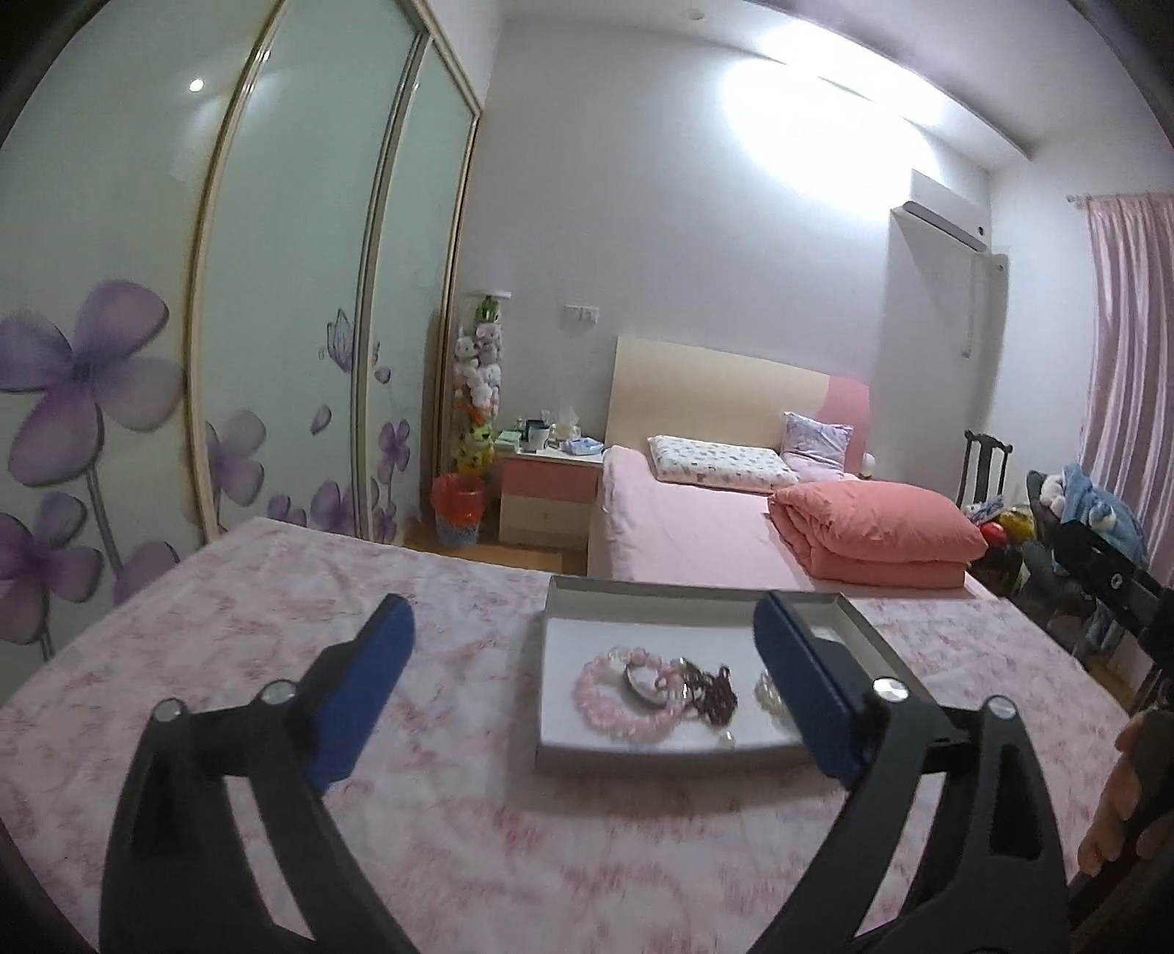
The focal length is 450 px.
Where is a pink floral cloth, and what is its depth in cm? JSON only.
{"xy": [486, 856], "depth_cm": 17.5}
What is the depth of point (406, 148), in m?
1.248
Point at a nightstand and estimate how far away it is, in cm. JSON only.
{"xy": [548, 488], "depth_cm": 204.2}
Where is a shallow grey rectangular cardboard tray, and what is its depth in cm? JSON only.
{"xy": [703, 624], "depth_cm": 42.2}
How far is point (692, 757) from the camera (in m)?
0.233
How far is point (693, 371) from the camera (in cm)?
217.0
